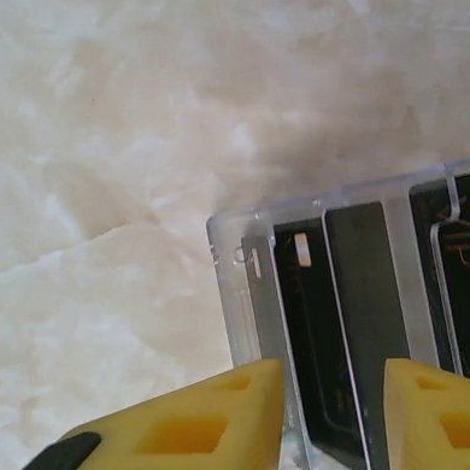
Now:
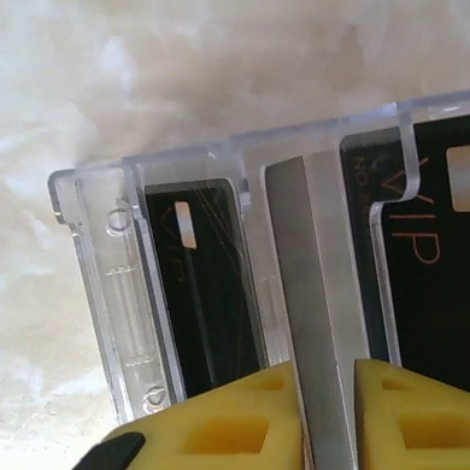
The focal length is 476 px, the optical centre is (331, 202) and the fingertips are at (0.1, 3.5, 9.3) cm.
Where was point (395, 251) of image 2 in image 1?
[448, 258]
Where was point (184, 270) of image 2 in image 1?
[299, 285]
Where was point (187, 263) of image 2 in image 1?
[299, 280]
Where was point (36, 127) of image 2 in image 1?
[187, 188]
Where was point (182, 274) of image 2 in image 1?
[297, 287]
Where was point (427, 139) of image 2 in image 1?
[464, 185]
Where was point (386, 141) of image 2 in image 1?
[438, 187]
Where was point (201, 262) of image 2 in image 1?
[311, 278]
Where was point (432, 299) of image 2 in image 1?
out of view
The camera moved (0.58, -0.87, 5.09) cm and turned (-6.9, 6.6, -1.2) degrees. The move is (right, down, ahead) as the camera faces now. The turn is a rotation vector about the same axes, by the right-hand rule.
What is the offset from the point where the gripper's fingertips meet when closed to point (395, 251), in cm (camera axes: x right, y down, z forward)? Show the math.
Match in image 1: (448, 258)
Lens distortion: small
With the camera's turn undone = (448, 258) rotated by (6.9, -6.6, 1.2) degrees = (390, 202)
Parallax in y = 202 − 251 = -49 px
Pixels from centre = 202 − 202 = 0 px
Depth = (focal length × move down − pixels from centre × move ahead) / parallax = (476 × (-0.87) − 0 × 5.09) / (-49) = (-414.12 − 0) / (-49) = -414.12 / (-49) = 8.5 cm
Right of the camera = (x − centre x) × depth / focal length = (395 − 331) × 8.5 / 476 = 1.1 cm
Down from the camera = (y − centre y) × depth / focal length = (251 − 202) × 8.5 / 476 = 0.9 cm
From the fingertips = (right, down, depth) − fingertips = (1.1, 0.9, 8.5) − (0.1, 3.5, 9.3) = (1.0, -2.6, -0.8) cm
If I closed now, would that point be between the fingertips? no
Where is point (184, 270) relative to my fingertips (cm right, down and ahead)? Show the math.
Match in image 1: (299, 285)
Lens distortion: small
With the camera's turn undone = (299, 285) rotated by (6.9, -6.6, 1.2) degrees = (243, 226)
Parallax in x = 243 − 184 = 59 px
Pixels from centre = 243 − 331 = -88 px
Depth = (focal length × move right − pixels from centre × move ahead) / parallax = (476 × 0.58 − (-88) × 5.09) / 59 = (276.08 − (-447.92)) / 59 = 724 / 59 = 12.3 cm
Right of the camera = (x − centre x) × depth / focal length = (184 − 331) × 12.3 / 476 = -3.8 cm
Down from the camera = (y − centre y) × depth / focal length = (270 − 202) × 12.3 / 476 = 1.8 cm
From the fingertips = (right, down, depth) − fingertips = (-3.8, 1.8, 12.3) − (0.1, 3.5, 9.3) = (-3.9, -1.7, 3.0) cm
If I closed now, would that point be between the fingertips? no
